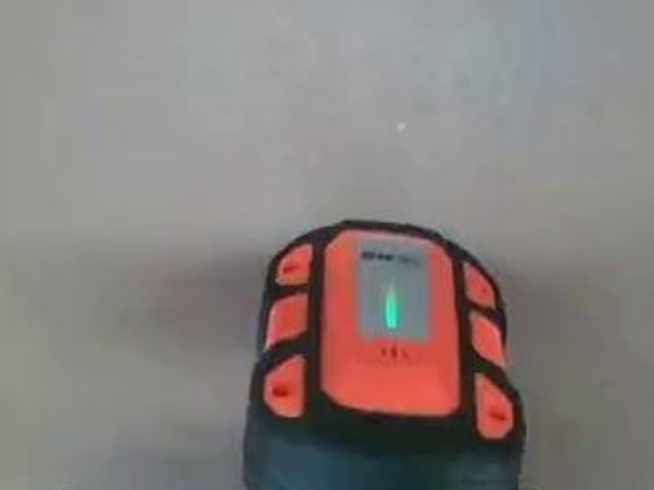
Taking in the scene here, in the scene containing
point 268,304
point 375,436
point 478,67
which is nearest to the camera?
point 375,436

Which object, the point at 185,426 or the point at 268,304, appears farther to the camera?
the point at 185,426

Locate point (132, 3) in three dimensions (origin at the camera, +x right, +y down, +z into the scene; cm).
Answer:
(-6.2, -7.7, 25.3)

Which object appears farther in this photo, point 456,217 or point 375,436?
point 456,217

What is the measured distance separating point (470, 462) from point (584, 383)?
0.346 feet

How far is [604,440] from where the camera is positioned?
0.264 metres

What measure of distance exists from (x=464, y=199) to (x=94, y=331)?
13.1 cm

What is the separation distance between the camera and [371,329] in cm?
19.9

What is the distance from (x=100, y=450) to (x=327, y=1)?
16.9 cm

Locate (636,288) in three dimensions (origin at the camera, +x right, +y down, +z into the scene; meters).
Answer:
(0.104, 0.015, 0.259)

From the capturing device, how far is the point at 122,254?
262 mm

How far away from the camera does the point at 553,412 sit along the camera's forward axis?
26.4cm

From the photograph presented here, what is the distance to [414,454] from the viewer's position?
17.0 centimetres

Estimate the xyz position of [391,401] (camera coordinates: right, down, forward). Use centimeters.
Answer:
(1.5, 3.6, 18.0)

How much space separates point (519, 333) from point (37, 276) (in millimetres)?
162

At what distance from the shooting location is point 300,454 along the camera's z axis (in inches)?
6.82

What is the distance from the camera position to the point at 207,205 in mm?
259

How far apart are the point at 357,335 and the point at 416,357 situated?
0.052 feet

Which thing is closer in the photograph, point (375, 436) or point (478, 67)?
point (375, 436)

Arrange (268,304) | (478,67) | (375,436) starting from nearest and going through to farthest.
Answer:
(375,436)
(268,304)
(478,67)

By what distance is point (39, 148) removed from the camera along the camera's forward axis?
259 millimetres

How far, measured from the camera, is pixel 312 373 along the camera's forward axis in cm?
18.8

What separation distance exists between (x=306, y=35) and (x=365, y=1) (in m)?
0.022
